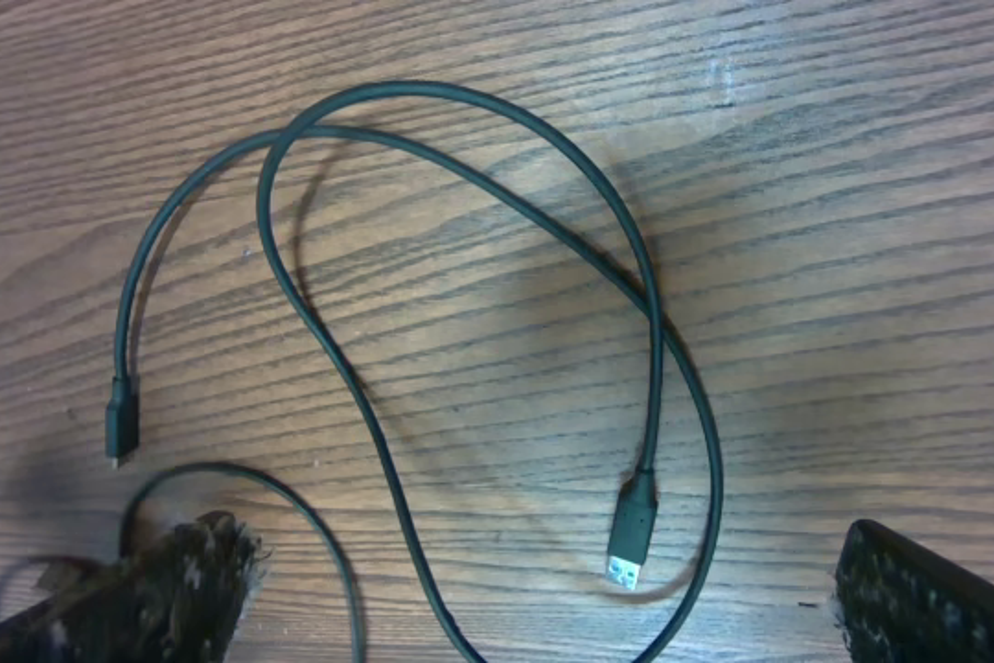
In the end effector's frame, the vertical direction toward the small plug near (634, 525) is down.
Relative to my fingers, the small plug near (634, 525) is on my right.
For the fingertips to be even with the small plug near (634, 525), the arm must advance 4 in.
